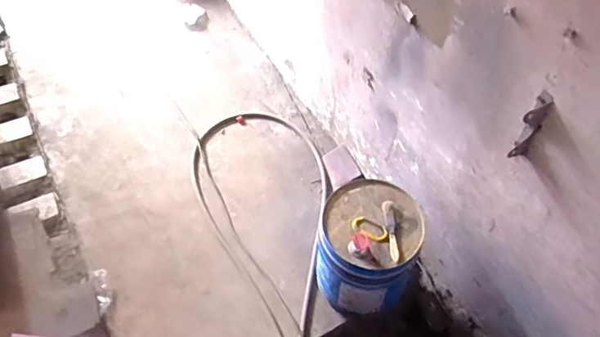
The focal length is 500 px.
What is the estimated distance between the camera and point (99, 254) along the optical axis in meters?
1.575

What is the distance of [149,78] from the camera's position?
2131 millimetres

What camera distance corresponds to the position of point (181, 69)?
7.141 feet

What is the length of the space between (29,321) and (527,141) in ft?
4.550

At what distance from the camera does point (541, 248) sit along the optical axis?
42.22 inches

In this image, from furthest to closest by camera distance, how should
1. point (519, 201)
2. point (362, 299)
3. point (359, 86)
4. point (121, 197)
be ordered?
point (121, 197)
point (359, 86)
point (362, 299)
point (519, 201)

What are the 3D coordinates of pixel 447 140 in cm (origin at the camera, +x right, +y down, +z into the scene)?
(36.0, -6.9, 121.7)

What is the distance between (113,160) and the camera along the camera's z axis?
1809 millimetres

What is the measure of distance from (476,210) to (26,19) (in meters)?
2.193

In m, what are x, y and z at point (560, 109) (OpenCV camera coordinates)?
(0.452, -0.103, 0.865)

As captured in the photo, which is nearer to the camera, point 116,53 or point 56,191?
point 56,191

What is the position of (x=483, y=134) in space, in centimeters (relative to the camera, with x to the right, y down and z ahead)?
(39.9, -7.4, 108.4)

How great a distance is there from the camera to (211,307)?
4.865 ft

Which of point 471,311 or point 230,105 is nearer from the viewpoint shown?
point 471,311

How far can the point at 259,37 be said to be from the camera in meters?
2.150

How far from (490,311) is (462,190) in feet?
1.194

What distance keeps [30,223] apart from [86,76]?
73.9 cm

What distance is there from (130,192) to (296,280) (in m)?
0.658

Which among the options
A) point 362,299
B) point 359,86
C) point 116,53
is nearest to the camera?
point 362,299

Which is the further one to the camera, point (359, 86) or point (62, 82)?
point (62, 82)

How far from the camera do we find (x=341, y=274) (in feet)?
4.196

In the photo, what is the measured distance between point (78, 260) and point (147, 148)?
0.472 meters

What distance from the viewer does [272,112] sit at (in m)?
1.960
